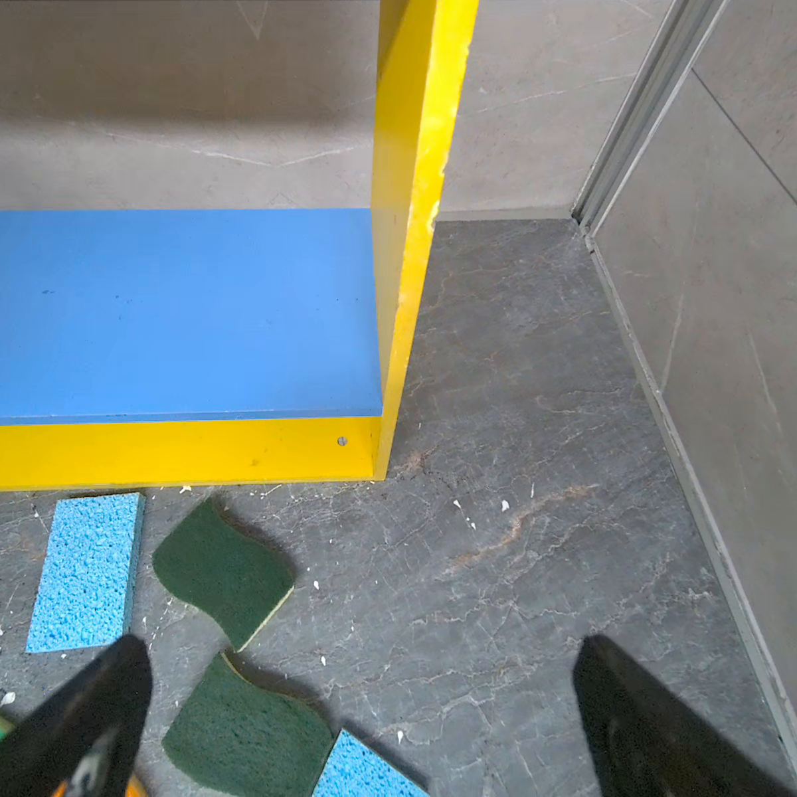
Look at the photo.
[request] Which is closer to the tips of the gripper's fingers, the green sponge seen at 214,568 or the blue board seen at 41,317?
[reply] The green sponge
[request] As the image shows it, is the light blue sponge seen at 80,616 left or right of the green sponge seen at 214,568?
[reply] Left
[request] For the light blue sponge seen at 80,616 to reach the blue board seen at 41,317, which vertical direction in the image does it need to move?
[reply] Up
